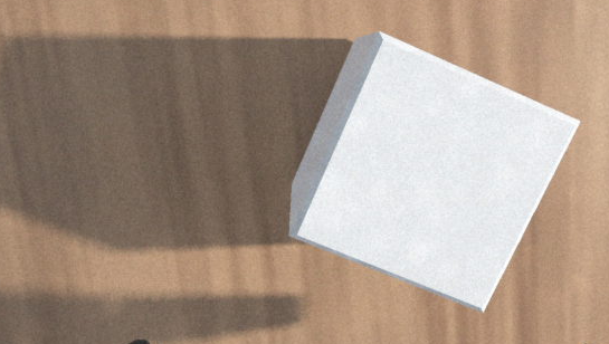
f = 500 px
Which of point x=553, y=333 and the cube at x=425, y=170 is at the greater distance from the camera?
Point x=553, y=333
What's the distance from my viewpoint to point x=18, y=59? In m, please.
0.118 m
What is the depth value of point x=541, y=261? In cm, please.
13.1 cm
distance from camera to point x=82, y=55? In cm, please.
11.7 cm
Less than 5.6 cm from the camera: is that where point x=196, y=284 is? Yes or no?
No
